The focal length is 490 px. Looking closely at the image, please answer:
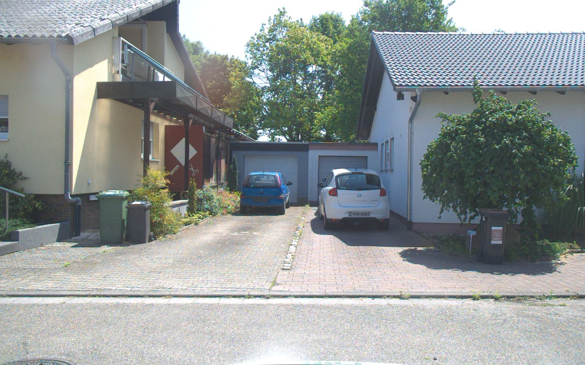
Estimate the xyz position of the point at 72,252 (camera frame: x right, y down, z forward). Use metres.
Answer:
(-4.21, 1.31, 9.23)

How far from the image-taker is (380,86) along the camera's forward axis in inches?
817

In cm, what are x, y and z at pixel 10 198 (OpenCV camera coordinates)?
(-548, 34, 940)

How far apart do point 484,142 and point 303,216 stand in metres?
8.20

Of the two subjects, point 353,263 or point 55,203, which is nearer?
point 353,263

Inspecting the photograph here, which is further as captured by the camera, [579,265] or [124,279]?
[579,265]

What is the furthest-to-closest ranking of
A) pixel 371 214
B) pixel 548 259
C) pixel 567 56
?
pixel 567 56, pixel 371 214, pixel 548 259

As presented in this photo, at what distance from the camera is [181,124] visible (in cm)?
1928

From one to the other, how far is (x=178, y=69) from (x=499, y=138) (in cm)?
1317

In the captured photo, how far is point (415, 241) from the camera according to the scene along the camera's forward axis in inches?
444

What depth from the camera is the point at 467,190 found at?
9299mm

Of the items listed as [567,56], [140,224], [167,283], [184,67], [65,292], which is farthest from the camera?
[184,67]

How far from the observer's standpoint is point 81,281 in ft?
22.6

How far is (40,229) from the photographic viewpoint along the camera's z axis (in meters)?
9.87

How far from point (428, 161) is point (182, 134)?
9.77 m

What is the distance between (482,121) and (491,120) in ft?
0.83

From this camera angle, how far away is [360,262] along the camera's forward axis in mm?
8720

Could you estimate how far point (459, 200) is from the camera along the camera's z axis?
978 centimetres

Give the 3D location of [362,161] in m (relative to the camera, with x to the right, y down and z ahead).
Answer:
(2.98, -0.81, 22.49)

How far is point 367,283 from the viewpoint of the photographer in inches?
278

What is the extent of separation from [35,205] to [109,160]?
243 cm

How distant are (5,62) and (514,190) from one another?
36.0 ft
